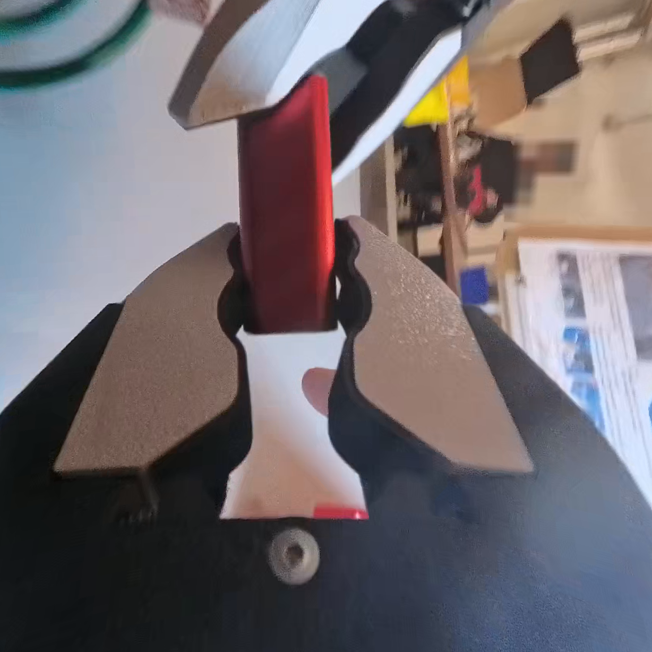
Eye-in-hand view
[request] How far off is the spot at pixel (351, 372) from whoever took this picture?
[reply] Somewhere near 80mm.
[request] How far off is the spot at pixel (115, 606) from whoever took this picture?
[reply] Somewhere near 50mm.
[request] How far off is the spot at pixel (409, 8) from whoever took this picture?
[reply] Somewhere near 138mm.
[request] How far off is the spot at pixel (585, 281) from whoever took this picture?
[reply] Somewhere near 513mm.
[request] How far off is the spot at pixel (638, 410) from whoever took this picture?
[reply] Somewhere near 495mm.
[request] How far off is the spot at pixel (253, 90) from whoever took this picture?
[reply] Somewhere near 86mm.
